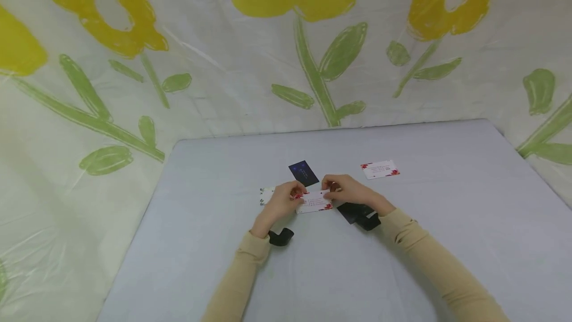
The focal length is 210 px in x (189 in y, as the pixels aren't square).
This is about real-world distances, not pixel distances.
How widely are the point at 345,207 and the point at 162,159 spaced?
551 millimetres

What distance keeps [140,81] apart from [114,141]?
0.17m

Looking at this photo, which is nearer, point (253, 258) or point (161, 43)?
point (253, 258)

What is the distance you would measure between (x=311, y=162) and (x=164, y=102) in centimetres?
43.7

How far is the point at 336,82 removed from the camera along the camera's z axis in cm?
50.4

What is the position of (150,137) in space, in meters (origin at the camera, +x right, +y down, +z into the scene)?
(-0.396, -0.076, 0.604)

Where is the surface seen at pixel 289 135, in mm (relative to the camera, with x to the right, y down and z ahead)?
(0, -95, 695)

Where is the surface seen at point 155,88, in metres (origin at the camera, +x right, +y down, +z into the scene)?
(-0.331, -0.200, 0.522)

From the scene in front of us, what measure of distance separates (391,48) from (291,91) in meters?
0.23

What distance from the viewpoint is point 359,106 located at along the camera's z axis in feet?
1.86

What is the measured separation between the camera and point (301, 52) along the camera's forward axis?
444mm

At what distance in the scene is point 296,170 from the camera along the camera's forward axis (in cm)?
59.7

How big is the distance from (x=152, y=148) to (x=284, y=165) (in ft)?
1.26

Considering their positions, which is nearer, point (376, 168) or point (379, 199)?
point (379, 199)

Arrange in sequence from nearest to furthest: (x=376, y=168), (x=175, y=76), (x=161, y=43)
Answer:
1. (x=161, y=43)
2. (x=175, y=76)
3. (x=376, y=168)

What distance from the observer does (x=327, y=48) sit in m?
0.43

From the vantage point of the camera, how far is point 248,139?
0.69m

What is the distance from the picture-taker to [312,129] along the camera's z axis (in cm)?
68.2

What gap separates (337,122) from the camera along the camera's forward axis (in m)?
0.64

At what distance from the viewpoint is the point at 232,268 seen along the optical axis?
1.240 ft

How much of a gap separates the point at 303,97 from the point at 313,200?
11.48 inches

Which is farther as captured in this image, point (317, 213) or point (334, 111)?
point (334, 111)

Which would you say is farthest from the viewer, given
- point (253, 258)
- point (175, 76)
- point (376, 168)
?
point (376, 168)
